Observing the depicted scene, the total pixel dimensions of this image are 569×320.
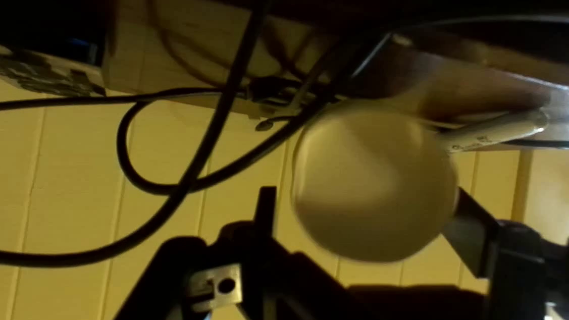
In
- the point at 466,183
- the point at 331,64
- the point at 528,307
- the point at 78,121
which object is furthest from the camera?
the point at 466,183

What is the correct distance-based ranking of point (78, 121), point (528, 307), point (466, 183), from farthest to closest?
point (466, 183)
point (78, 121)
point (528, 307)

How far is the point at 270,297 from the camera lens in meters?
0.097

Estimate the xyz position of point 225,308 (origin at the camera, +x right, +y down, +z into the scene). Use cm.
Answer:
(-6.5, 16.7, 41.9)

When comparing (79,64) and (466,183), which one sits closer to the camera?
(79,64)

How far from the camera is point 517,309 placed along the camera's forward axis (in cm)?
7.7

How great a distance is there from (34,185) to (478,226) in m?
0.395

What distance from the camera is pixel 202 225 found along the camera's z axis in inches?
15.99

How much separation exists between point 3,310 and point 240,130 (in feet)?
0.955

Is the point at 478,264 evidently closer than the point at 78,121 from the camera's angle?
Yes

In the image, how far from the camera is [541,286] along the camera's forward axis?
87mm

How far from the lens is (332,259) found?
445 millimetres

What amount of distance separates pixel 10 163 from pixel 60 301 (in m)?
0.146

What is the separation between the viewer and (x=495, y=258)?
0.324 ft

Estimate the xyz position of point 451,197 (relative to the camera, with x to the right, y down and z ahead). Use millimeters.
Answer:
(63, 14, 139)

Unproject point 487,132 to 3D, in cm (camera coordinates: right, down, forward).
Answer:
(10.0, -1.3, 18.0)

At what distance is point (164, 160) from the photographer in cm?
39.1

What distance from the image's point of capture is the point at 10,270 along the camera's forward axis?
0.371 m

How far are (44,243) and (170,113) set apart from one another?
17.9cm

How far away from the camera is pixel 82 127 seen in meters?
0.372

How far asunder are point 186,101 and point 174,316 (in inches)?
12.29

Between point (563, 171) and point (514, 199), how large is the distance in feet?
0.276

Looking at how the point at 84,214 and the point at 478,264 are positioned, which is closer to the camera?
the point at 478,264
